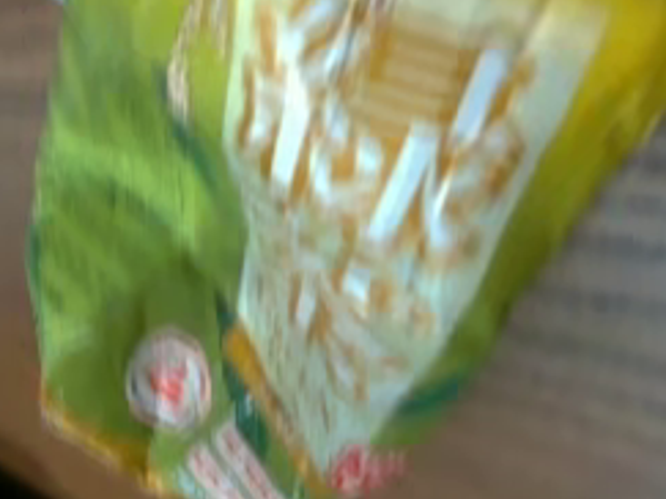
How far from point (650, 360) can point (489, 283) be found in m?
0.061

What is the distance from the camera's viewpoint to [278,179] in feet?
0.254

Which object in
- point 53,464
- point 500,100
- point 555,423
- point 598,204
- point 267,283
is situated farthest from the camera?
point 53,464

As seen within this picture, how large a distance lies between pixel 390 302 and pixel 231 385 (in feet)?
0.154

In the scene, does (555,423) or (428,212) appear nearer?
(428,212)

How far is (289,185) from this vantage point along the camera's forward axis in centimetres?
7.7

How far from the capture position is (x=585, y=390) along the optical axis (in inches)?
5.45

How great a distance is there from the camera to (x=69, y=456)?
270 mm

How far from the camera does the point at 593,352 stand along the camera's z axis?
134 millimetres

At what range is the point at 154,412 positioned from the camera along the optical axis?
127mm

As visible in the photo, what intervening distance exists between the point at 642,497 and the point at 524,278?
7.8 cm

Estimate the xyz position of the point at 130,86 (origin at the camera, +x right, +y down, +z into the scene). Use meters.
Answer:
(-0.023, -0.019, 0.099)

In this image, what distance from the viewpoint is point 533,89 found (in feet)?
0.218

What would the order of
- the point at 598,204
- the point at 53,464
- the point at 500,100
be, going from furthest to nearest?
1. the point at 53,464
2. the point at 598,204
3. the point at 500,100

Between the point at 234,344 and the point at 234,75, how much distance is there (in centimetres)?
5.4

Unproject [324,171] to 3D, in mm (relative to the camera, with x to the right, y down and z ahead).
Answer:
(-1, -7, 74)

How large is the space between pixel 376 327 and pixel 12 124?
0.143 m

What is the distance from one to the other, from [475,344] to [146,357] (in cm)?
5.7

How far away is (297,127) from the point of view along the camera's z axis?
7.2 cm

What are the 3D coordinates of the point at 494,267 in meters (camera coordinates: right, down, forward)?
(0.014, 0.001, 0.077)

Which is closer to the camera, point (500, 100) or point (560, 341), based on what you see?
point (500, 100)

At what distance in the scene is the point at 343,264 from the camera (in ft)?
0.263
